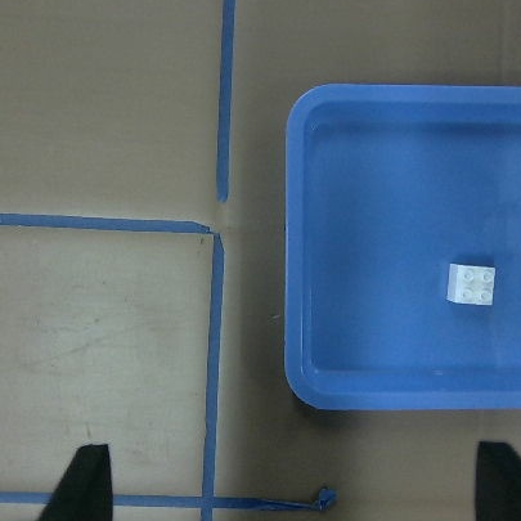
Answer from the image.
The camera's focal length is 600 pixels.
The blue tray at 414,180 is the target. How far do I shift sideways and vertically to align? Answer: right by 13.0 cm; up by 6.7 cm
By how much should the gripper move forward to bring its tips level with the blue tray at 414,180? Answer: 36.4 cm
can u tell if the block at 471,283 is left or right of gripper Answer: right
The block at 471,283 — how far ahead of the fingertips along the approach axis? Answer: 33.8 cm
